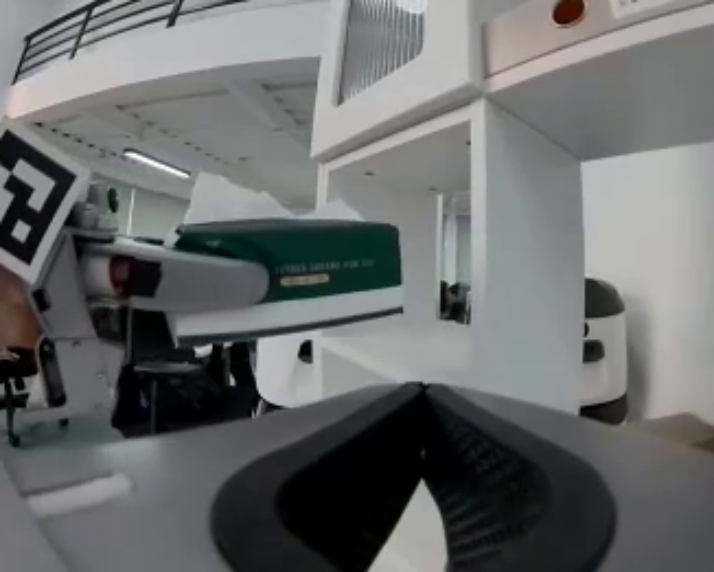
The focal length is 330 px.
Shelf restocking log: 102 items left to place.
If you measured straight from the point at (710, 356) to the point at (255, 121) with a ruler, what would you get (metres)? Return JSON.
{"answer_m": 4.026}
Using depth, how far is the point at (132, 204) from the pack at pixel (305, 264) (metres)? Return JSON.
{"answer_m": 7.452}
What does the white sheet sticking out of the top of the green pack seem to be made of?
Thin tissue paper
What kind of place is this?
It looks like an indoor workspace with white shelving and a railed balcony above.
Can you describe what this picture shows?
A robot gripper holds a green and white tissue pack near a white shelving unit, with another gripper's dark fingers in the foreground.
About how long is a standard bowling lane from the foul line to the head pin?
It is 60 feet long, or about 18.3 metres.
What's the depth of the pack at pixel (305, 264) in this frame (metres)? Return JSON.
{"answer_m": 0.222}
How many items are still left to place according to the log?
102 items
